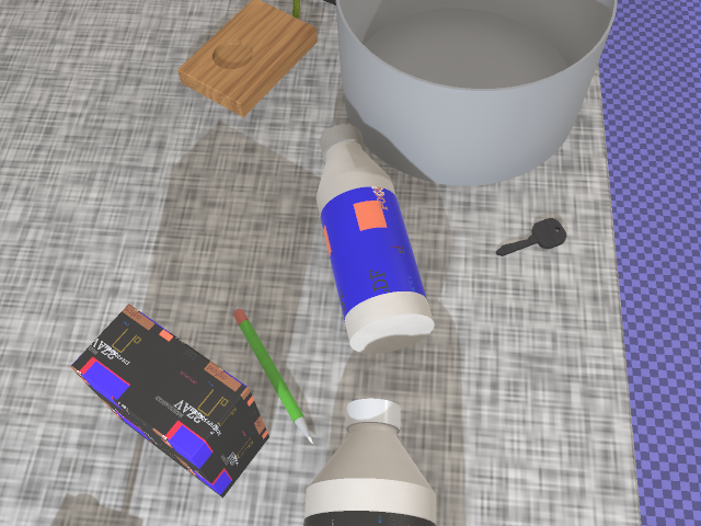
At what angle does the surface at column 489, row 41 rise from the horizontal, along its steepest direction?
0 degrees

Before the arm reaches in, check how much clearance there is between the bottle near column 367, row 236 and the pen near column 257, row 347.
4.6cm

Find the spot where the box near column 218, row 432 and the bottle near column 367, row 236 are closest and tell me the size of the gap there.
6.9cm

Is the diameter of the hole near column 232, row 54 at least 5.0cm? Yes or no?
no

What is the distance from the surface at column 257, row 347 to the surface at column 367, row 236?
9.9cm

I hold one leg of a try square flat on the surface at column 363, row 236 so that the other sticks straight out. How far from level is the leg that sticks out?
79 degrees

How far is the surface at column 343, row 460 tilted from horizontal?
47 degrees

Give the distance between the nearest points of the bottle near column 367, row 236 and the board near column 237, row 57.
7.7cm

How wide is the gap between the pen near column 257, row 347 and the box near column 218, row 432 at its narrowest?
1.6cm

